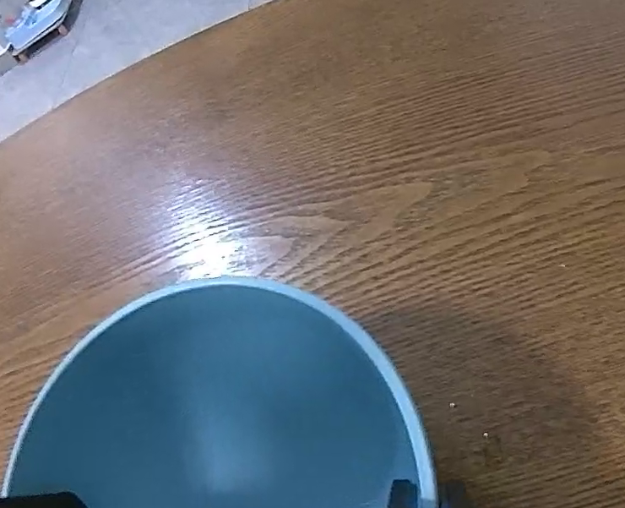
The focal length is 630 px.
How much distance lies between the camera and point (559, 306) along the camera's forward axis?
0.225m

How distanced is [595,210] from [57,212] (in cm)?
32.6

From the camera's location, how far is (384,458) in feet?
0.574

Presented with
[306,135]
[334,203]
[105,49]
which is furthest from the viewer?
[105,49]

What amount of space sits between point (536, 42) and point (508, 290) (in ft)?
0.499

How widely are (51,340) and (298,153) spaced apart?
6.71 inches

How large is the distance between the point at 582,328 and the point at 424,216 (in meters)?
0.087

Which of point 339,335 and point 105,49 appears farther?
point 105,49

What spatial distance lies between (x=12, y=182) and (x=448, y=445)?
39.1 centimetres

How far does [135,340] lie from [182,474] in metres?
0.050

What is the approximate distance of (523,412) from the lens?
0.210 metres

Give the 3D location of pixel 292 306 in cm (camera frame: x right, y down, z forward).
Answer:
(-0.5, 1.4, 17.3)

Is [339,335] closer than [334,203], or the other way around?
[339,335]

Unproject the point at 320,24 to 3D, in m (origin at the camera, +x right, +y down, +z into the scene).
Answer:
(0.001, -0.149, 0.389)

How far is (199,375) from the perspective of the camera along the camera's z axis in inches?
7.97

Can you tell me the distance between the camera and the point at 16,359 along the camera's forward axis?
1.114 ft

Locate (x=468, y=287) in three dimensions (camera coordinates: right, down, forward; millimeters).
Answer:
(62, 13, 246)

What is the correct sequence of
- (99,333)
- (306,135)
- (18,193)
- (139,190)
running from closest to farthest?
(99,333) < (306,135) < (139,190) < (18,193)

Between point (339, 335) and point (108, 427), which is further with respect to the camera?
point (108, 427)

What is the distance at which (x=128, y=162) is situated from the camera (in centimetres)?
38.8

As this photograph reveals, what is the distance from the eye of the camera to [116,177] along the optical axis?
0.385 m

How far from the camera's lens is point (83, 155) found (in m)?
0.419

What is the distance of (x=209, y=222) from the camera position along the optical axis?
326 mm
